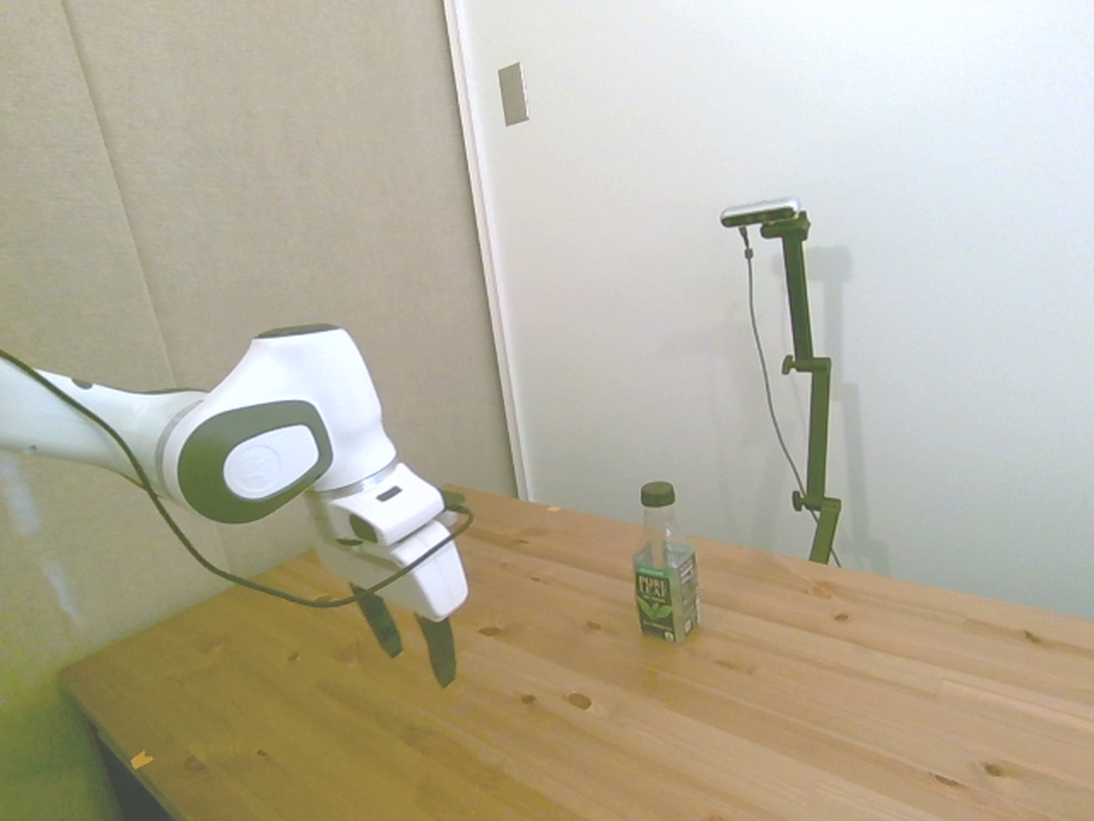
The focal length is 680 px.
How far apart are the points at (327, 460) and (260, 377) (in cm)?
8.1
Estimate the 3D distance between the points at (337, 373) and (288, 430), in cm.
6.6
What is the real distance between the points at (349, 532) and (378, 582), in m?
0.073
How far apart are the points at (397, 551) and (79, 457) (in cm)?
25.1
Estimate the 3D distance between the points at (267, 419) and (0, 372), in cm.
17.3
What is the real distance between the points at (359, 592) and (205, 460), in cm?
25.6
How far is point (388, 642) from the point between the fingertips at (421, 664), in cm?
4.4
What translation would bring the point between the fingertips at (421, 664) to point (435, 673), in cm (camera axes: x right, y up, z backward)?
2.1, 0.8, 4.4
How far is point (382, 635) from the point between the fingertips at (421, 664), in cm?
5.0
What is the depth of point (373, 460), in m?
0.571
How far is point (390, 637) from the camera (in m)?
0.691
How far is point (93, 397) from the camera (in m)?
0.519
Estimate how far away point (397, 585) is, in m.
0.590
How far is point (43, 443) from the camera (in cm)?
49.4
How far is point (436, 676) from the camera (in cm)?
62.8
